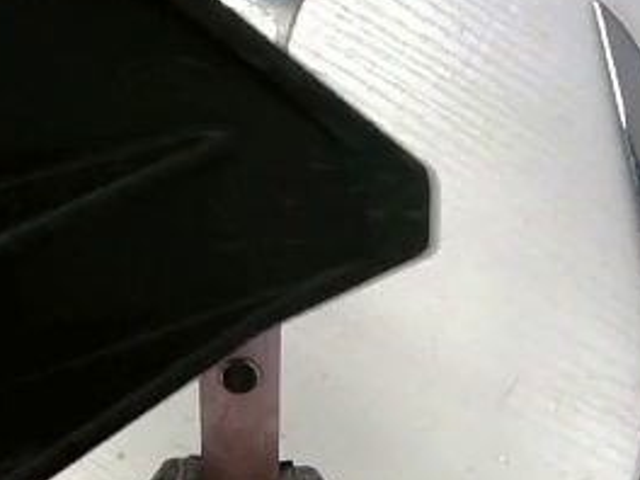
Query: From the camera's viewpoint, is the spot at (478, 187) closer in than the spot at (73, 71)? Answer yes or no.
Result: No
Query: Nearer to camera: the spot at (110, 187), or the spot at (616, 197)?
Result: The spot at (110, 187)
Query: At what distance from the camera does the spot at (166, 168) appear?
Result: 95 mm
